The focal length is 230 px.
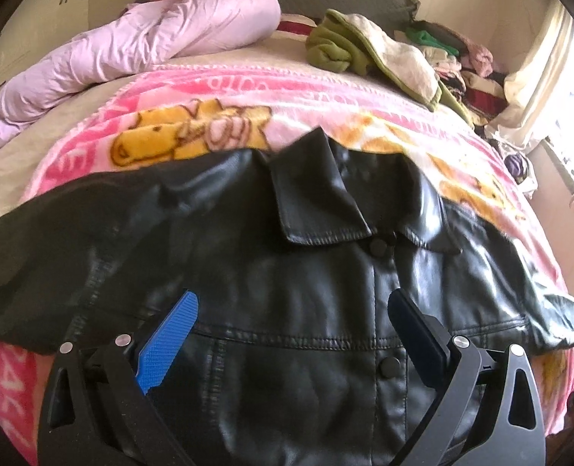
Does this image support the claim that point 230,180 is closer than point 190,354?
No

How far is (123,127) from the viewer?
0.236m

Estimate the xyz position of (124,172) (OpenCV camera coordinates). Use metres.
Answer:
(-0.145, -0.053, 0.167)

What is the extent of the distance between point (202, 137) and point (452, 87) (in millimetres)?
1587

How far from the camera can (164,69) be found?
0.384 metres

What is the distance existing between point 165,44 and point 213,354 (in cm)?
68.0

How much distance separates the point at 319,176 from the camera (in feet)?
0.665

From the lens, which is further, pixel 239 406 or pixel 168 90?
pixel 168 90

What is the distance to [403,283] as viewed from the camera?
17.9cm

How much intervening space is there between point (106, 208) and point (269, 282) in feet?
0.457

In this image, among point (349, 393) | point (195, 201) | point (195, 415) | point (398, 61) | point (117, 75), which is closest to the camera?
point (195, 415)

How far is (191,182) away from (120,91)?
15.15 inches

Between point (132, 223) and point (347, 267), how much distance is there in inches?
6.53

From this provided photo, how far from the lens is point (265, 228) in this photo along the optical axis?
18.0cm

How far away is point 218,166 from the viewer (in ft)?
0.619

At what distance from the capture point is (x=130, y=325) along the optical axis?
117mm

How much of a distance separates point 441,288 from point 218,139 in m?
0.289

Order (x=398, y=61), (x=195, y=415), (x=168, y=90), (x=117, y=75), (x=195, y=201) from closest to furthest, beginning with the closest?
(x=195, y=415), (x=195, y=201), (x=168, y=90), (x=117, y=75), (x=398, y=61)

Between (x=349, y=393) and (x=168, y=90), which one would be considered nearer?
(x=349, y=393)

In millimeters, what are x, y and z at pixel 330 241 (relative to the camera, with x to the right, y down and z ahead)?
(33, 6, 178)

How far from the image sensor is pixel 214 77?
0.337m

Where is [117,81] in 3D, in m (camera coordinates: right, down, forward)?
(-0.435, -0.380, 0.380)

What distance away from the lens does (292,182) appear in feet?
0.648
